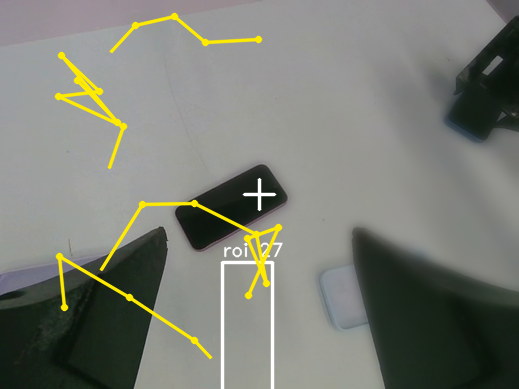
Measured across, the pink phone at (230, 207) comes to 7.0 cm.
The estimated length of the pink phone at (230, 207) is 14.7 cm.
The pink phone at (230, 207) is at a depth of 43.7 cm.
